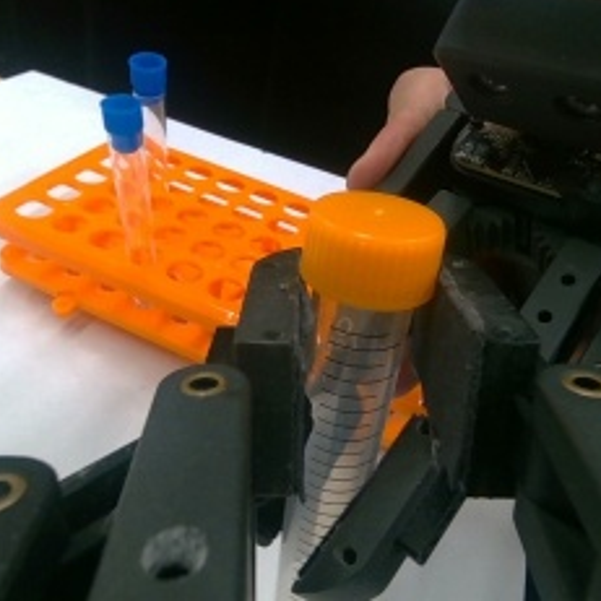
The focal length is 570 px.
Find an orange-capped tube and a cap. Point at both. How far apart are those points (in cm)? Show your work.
Orange-capped tube: at (373, 248), depth: about 8.3 cm
Cap: at (123, 120), depth: about 22.2 cm
Difference in the image plane: about 10.1 cm
Depth difference = 22.2 - 8.3 = 13.9 cm
Straight-line distance = sqrt(difference in the image plane^2 + depth difference^2) = sqrt(10.1^2 + 13.9^2) = 17.2 cm
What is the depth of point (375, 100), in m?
1.002
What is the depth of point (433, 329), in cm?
9.1
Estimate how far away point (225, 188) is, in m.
0.346
